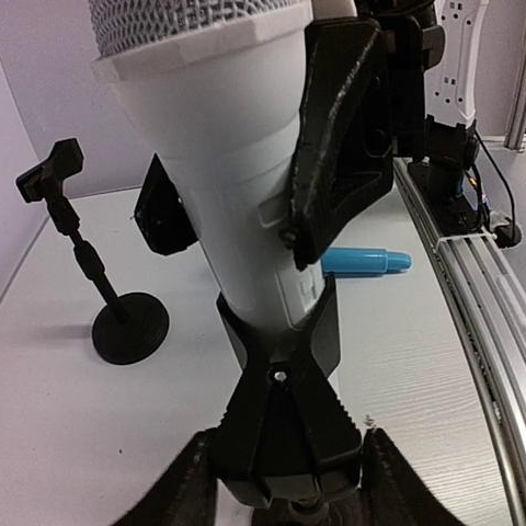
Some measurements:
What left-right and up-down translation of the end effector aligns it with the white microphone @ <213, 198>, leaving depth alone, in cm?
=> 1.7 centimetres left / 6.4 centimetres up.
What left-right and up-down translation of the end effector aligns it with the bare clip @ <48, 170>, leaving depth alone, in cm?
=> 21.9 centimetres left / 3.7 centimetres up.
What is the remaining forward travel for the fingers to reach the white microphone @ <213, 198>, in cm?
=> Approx. 1.7 centimetres.
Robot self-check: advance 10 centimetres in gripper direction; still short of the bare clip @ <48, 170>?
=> Yes.
